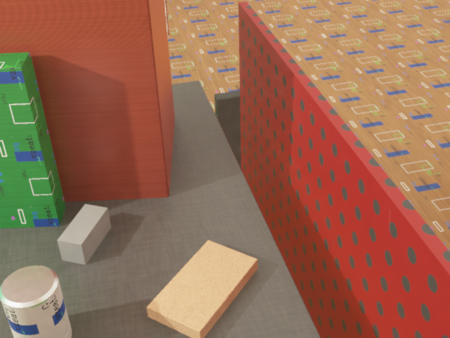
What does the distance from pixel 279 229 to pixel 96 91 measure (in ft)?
1.916

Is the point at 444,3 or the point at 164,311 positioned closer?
the point at 164,311

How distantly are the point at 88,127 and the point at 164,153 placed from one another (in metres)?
0.137

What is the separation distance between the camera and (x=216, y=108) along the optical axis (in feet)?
6.990

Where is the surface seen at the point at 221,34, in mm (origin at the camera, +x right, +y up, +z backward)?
(-25, 860, -3856)

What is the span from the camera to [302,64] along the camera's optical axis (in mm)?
3457

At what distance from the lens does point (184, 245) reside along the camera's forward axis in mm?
991

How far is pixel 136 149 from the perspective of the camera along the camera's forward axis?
1.037 meters

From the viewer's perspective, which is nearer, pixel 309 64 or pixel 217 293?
pixel 217 293

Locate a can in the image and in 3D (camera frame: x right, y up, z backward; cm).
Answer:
(35, 303), at (-23.6, -16.8, -75.3)

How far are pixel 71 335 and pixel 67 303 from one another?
69 mm

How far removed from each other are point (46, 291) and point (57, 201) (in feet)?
0.949

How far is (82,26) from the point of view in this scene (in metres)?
0.908

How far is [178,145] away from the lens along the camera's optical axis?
1.240 m

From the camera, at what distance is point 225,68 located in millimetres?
3443

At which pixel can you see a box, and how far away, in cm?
[202, 289], 88.0 cm

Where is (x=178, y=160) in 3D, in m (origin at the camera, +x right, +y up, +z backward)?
(-0.091, 0.016, -1.194)

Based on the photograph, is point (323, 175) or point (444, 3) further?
point (444, 3)

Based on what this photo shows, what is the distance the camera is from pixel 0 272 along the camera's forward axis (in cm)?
95.3
